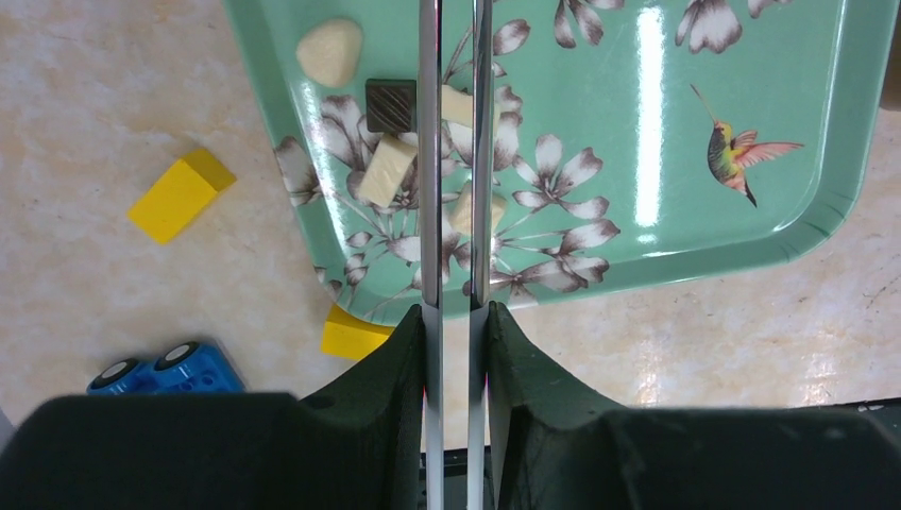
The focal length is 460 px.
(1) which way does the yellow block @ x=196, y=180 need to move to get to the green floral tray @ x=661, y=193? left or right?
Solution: right
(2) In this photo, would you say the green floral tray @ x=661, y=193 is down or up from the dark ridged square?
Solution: down
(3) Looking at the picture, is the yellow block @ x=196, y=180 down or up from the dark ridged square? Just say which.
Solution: down
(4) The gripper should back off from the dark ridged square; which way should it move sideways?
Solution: right
